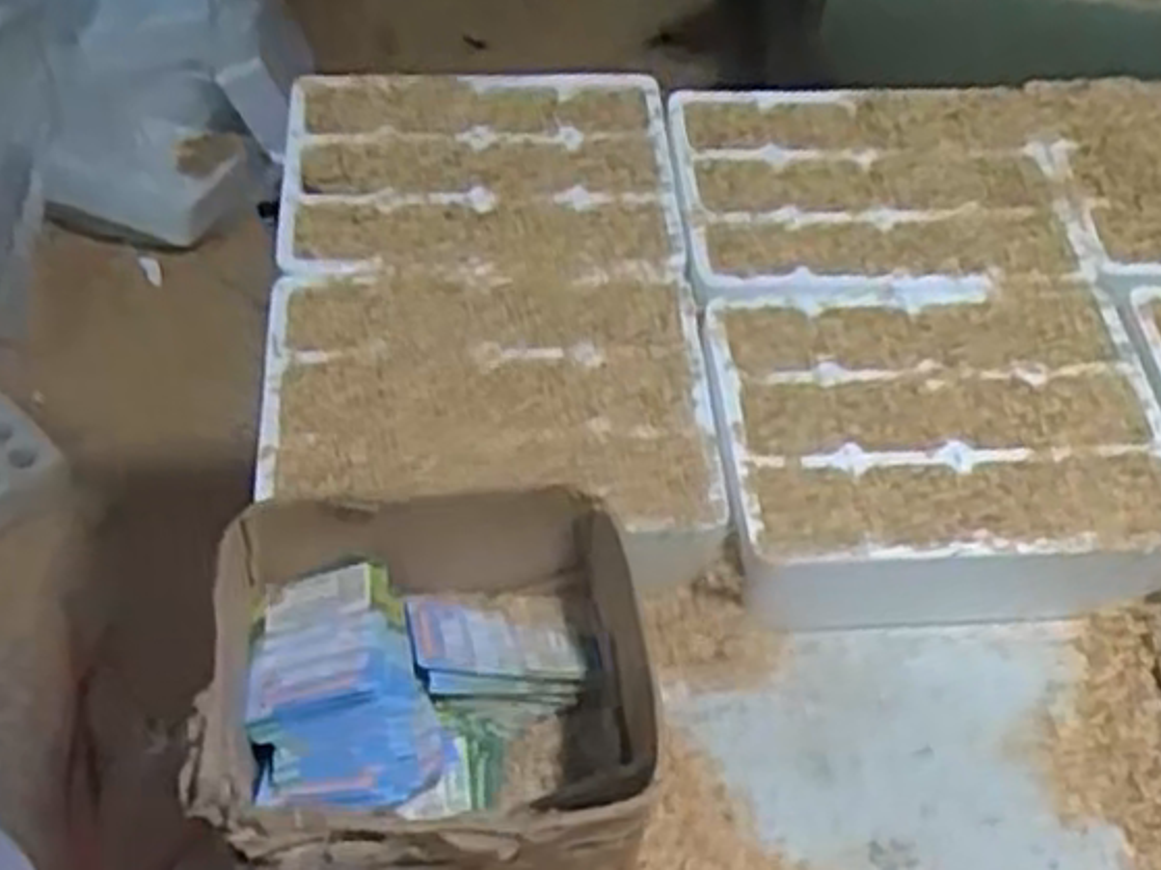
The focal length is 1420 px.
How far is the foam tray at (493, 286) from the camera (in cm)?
83.2
